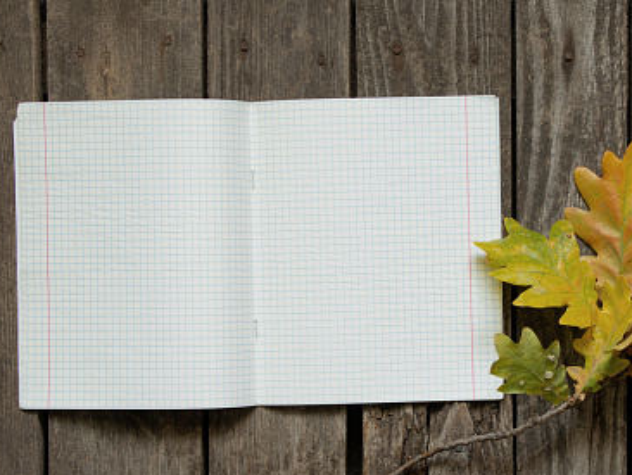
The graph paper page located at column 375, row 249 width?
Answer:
168 mm
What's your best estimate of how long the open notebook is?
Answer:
328 mm
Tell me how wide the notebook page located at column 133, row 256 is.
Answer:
156 mm
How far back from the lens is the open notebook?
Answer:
578 mm
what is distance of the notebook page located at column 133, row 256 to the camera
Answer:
569 mm
